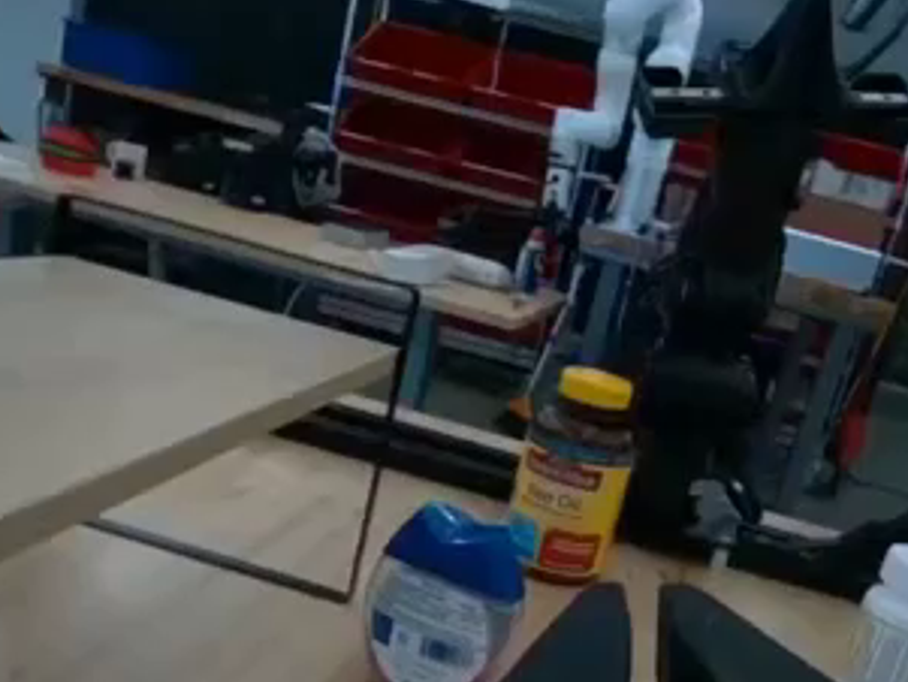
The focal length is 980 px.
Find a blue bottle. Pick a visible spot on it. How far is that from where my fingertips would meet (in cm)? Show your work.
Where the fingertips would meet: at (655, 639), depth: about 11.0 cm
Blue bottle: at (438, 602), depth: about 43.7 cm
Forward = object depth - fingertip depth = 43.7 - 11.0 = 32.7 cm
Right of the fingertips: about -6.6 cm
Down from the fingertips: about 4.1 cm
Straight-line distance = sqrt(forward^2 + right^2 + down^2) = sqrt(32.7^2 + (-6.6)^2 + 4.1^2) = 33.6 cm
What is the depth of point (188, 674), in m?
0.44
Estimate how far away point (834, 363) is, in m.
2.62
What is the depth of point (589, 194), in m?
2.61
